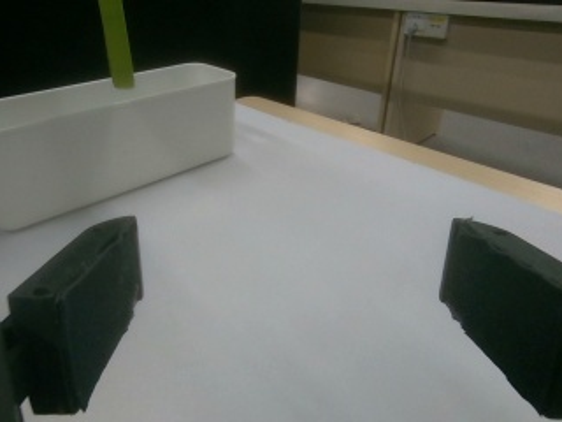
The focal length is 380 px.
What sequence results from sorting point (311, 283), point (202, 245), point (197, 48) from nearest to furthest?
1. point (311, 283)
2. point (202, 245)
3. point (197, 48)

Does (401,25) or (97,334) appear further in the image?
(401,25)

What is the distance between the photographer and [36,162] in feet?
1.012

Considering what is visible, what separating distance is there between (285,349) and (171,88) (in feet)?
1.186

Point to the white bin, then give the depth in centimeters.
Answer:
(95,132), 33.2 centimeters

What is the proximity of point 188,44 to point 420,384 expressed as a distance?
940 mm

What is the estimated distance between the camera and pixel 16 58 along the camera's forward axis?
0.668 metres

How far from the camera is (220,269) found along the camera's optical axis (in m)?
0.293

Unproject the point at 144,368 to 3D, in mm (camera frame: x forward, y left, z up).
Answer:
(219, 81, -93)

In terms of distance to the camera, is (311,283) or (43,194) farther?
(43,194)

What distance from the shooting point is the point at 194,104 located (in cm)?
38.8

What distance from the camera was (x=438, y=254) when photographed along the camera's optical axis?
12.32 inches

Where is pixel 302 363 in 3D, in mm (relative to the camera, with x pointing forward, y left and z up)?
(226, -13, -90)

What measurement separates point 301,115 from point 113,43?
1.403 ft

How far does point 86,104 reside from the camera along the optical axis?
0.407 meters

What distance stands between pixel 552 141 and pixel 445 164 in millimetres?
2120

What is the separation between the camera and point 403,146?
0.537 m

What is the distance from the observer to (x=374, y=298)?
0.271 meters
